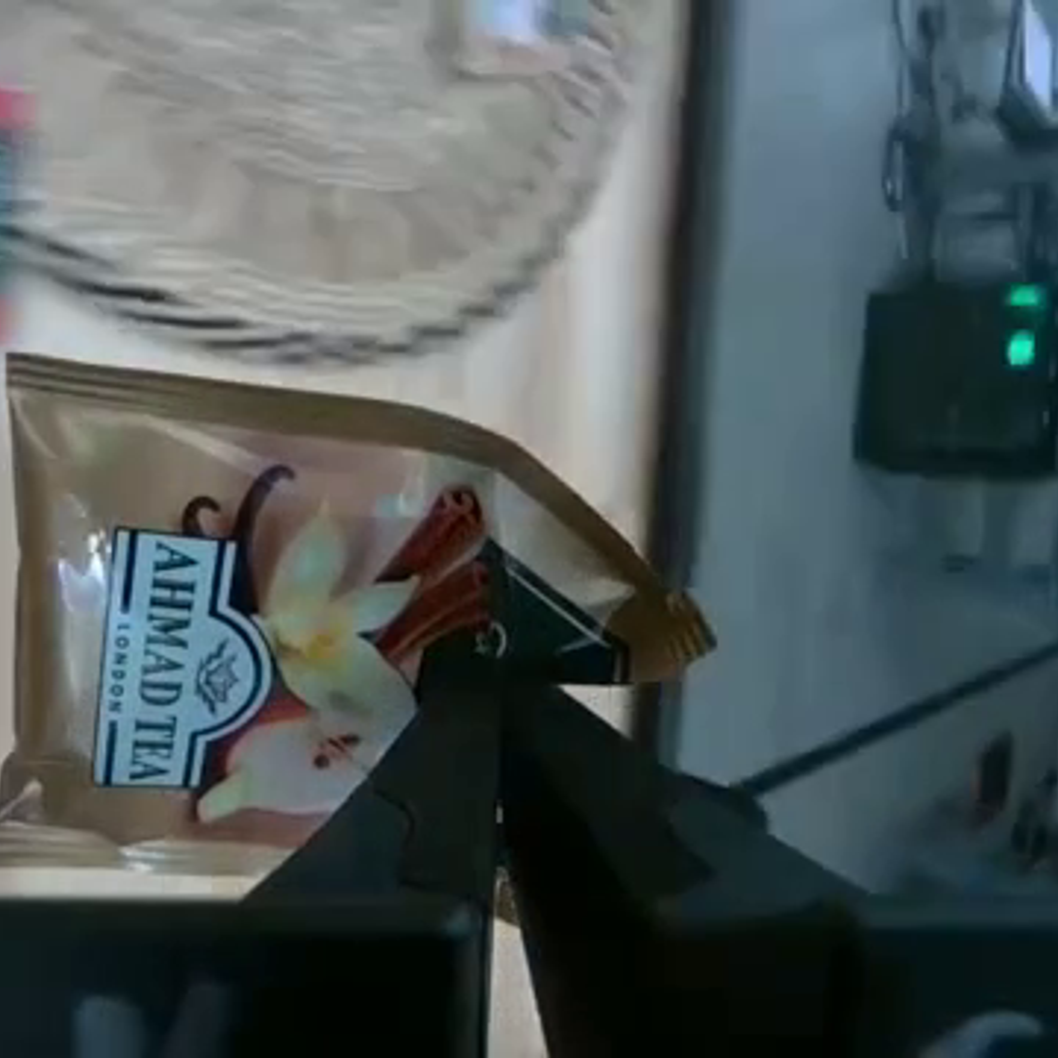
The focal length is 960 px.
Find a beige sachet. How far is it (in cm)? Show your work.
Position in the image: (254, 677)
Opposite edges: (19, 611), (712, 641)
Apparent size = √((712 − 19)² + (641 − 611)²) = 694 px
Actual size ≈ 8.2 cm
Distance from the camera = focal length × actual size / apparent size = 960 × 8.2 / 694 = 11.3 cm
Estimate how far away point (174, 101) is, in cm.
28.1
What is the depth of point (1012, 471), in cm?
255.0
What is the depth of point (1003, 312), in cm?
250.5
